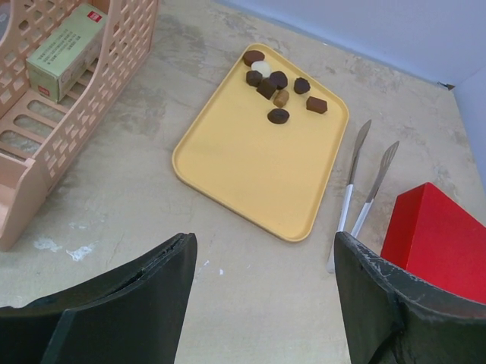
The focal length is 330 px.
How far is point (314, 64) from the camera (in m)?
0.640
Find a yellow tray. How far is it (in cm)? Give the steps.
Position in the image: (257, 163)
Opposite edges: (208, 102), (326, 181)
Span in the image = √((326 - 208)² + (181 - 102)²) = 142 px
Actual span ≈ 22.3 cm
Distance = focal length × actual span / span in the image = 330 × 22.3 / 142 = 51.8 cm
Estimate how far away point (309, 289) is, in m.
0.454
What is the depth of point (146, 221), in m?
0.390
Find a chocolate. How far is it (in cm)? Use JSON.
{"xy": [315, 104], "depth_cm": 57.0}
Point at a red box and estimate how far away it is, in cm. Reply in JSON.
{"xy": [440, 244], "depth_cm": 51.1}
